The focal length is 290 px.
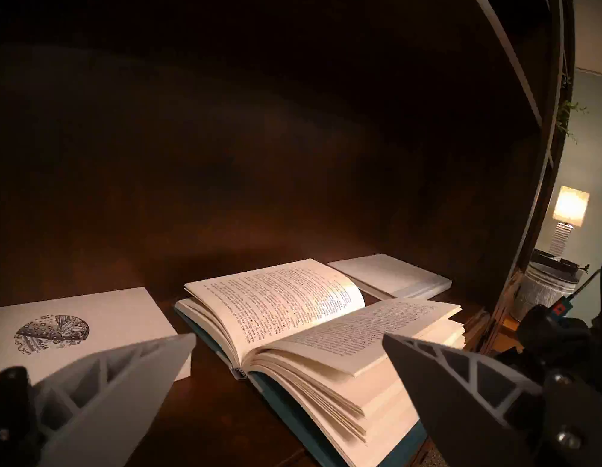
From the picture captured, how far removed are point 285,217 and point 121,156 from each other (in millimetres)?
276

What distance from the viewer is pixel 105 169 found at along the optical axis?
306 millimetres

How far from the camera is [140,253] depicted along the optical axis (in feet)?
1.179

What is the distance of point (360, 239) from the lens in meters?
0.692

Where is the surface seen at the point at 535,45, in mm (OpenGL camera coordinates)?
(486, 395, -506)

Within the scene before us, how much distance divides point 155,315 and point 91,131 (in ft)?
0.709

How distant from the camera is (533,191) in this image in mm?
545

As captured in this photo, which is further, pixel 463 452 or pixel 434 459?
pixel 434 459

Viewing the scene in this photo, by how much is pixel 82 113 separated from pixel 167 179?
0.121m

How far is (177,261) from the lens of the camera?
15.69 inches

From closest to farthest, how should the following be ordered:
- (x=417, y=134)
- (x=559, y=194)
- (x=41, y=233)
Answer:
1. (x=41, y=233)
2. (x=417, y=134)
3. (x=559, y=194)

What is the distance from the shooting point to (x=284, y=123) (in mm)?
453

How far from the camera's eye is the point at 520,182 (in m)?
0.565

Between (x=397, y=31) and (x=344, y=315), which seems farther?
(x=344, y=315)

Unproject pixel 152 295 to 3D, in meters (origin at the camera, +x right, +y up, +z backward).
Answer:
(-0.206, -0.085, -0.382)

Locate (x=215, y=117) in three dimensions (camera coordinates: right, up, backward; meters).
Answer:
(-0.111, 0.154, -0.377)

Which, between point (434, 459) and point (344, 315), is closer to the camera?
point (344, 315)

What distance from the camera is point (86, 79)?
26.5cm

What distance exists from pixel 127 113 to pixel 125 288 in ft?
0.715

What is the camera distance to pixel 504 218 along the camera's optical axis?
1.935 ft

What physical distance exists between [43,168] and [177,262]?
200mm

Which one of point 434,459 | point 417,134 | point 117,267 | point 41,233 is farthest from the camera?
point 434,459

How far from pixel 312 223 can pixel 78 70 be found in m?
0.425
